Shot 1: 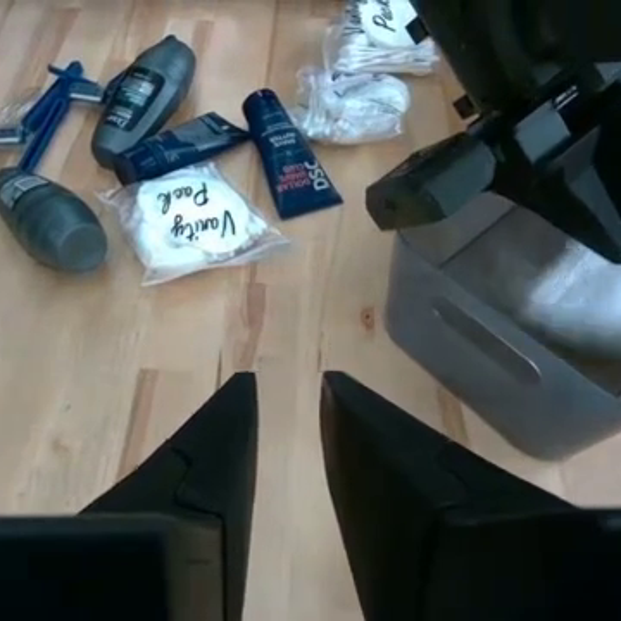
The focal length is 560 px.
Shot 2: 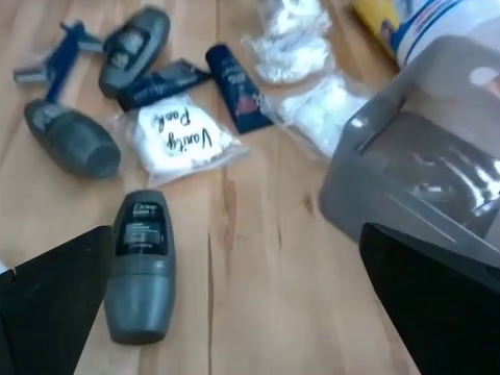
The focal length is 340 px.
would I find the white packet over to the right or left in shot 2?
Left
